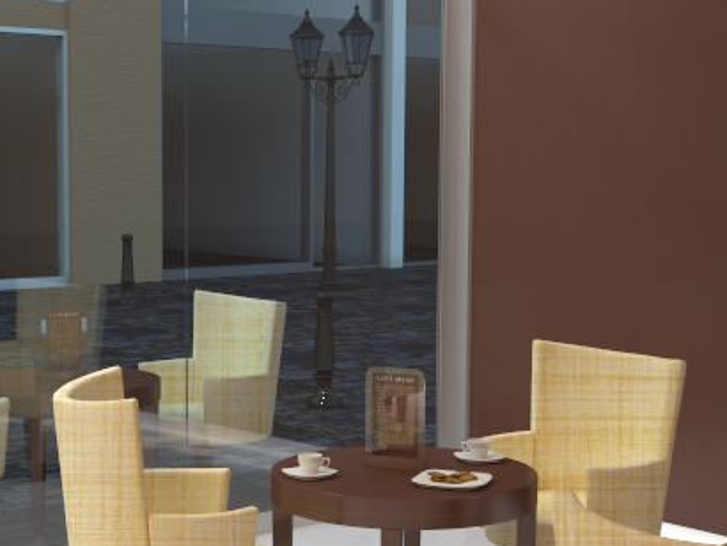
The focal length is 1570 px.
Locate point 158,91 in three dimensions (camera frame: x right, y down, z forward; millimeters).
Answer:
(-852, -755, 6535)

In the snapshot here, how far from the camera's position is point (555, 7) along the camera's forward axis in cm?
730

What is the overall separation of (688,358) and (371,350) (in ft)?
4.94

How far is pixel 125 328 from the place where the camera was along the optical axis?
6487mm

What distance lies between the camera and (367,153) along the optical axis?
7.36m

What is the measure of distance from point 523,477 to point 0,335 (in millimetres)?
2228

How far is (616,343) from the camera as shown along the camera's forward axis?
7.12 m

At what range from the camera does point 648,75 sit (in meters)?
6.93

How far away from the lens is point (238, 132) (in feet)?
22.4

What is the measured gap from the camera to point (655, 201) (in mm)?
6928

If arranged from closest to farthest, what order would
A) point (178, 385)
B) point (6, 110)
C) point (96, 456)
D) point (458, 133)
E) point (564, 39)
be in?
point (96, 456) < point (6, 110) < point (178, 385) < point (564, 39) < point (458, 133)

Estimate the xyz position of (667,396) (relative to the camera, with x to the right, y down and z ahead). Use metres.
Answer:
(1.04, 0.42, 5.43)

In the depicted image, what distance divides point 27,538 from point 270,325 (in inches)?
58.0

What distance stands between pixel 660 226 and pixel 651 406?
1421 millimetres

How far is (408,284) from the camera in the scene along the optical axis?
759 cm

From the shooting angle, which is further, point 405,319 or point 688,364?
point 405,319

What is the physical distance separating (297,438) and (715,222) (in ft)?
6.86

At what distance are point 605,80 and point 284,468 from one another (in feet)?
9.40

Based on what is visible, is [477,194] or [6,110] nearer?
[6,110]

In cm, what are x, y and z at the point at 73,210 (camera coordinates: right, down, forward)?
(-116, -25, 629)

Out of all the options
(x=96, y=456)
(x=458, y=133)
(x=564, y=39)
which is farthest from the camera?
(x=458, y=133)

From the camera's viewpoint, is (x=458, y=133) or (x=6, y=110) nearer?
(x=6, y=110)

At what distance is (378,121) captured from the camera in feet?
24.3
